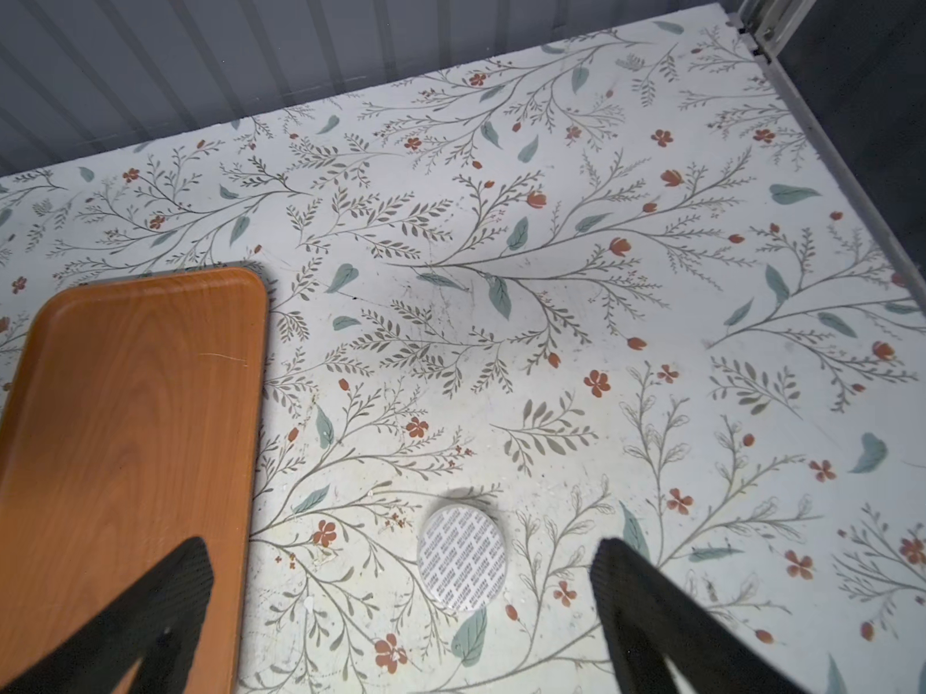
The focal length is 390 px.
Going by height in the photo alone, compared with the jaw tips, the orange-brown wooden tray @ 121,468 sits higher.
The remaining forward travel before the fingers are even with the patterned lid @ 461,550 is 0.095 m.
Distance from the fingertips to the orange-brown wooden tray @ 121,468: 0.293 m.
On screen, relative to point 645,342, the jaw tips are lower.
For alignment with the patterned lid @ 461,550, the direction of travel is right.
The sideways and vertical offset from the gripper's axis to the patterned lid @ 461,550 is 0.031 m right and 0.123 m down.
